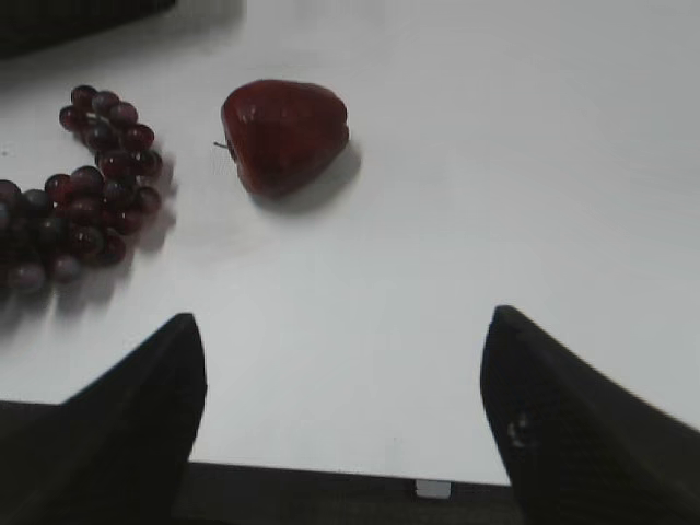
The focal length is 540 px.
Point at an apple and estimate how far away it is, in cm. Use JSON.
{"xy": [283, 135], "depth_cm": 31.3}
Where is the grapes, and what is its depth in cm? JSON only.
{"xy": [81, 186], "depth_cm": 31.4}
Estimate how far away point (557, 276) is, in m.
0.338
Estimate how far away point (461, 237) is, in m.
0.350
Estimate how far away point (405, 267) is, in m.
0.343
